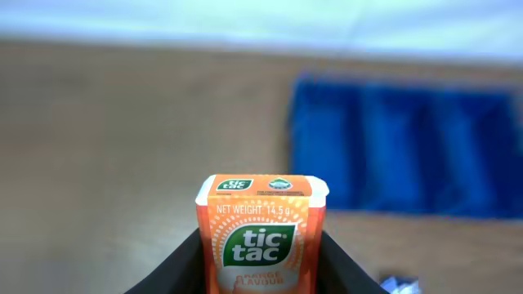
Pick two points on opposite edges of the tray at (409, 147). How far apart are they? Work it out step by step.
True size ≈ 17.1 cm
Opposite edges: (403, 212), (410, 87)
Apparent size = sqrt((410 - 403)^2 + (212 - 87)^2) = 125 px
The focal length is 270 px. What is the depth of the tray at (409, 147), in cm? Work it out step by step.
Depth = focal length * true size / apparent size = 270 * 17.1 / 125 = 36.9 cm
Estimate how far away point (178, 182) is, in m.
0.347
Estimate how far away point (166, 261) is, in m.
0.072
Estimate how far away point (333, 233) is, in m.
0.332
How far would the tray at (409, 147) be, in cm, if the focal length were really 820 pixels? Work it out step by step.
Depth = focal length * true size / apparent size = 820 * 17.1 / 125 = 112.2 cm
